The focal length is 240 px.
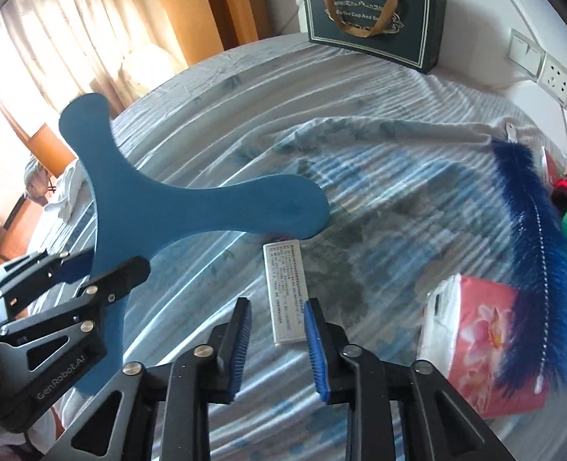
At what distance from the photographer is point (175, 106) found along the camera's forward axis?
1.150 ft

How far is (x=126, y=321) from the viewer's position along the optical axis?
17.2 cm

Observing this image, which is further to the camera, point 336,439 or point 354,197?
point 354,197

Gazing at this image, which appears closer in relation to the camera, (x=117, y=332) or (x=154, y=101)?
(x=117, y=332)

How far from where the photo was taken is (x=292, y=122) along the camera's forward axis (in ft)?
0.864

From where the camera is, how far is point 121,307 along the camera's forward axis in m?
0.123

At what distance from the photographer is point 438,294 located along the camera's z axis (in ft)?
0.444

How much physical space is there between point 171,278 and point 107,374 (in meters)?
0.100

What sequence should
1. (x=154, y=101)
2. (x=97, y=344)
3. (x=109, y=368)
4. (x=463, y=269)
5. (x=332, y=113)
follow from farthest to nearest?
(x=154, y=101) → (x=332, y=113) → (x=463, y=269) → (x=109, y=368) → (x=97, y=344)

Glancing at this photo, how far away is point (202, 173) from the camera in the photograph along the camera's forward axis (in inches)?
9.51

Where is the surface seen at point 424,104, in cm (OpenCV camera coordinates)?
(20.3, -18.2, 26.7)

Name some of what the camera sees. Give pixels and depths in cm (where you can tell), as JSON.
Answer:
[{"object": "dark gift bag", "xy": [376, 20]}, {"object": "small white box", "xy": [286, 292], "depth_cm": 15.9}, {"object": "blue feather", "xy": [535, 226]}, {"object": "tissue pack", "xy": [473, 327], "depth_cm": 9.2}]

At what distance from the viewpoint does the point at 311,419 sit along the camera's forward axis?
123mm

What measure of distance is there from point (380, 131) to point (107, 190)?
10.09 inches

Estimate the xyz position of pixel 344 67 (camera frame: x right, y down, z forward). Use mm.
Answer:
(107, -284, 338)

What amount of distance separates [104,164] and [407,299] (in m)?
0.229

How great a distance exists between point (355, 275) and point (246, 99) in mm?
281

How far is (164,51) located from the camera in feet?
2.985
